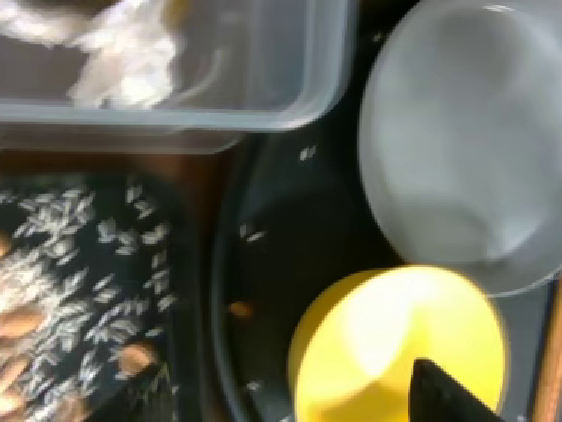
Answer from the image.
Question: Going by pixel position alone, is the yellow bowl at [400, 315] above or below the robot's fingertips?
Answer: In the picture, the yellow bowl at [400, 315] is above the robot's fingertips.

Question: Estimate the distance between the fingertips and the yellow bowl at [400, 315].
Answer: The yellow bowl at [400, 315] is 0.207m away.

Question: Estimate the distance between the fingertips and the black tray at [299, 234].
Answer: The black tray at [299, 234] is 0.177m away.

